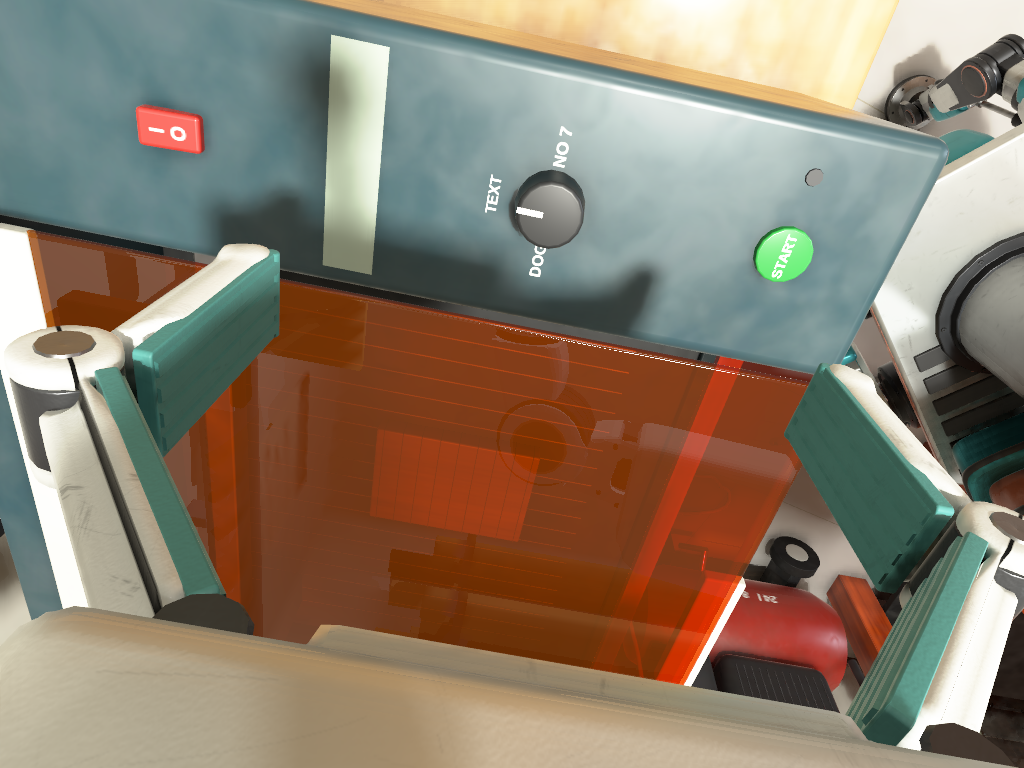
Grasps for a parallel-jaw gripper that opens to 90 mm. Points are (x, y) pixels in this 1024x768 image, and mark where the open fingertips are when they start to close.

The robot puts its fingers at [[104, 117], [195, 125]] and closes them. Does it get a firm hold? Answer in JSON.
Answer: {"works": false, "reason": "slips"}

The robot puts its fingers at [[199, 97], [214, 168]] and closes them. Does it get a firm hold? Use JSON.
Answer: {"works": false, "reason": "slips"}

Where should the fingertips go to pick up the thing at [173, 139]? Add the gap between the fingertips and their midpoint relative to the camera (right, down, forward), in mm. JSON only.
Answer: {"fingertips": [[172, 85], [173, 168]], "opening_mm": 35, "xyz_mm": [-149, -112, 277]}

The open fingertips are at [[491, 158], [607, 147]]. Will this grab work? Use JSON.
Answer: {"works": false, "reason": "slips"}

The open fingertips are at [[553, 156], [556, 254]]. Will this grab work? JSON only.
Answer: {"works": true}

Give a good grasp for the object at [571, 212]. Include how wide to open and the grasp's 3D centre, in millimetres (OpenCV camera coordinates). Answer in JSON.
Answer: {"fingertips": [[494, 209], [606, 205]], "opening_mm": 50, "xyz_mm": [17, -79, 283]}

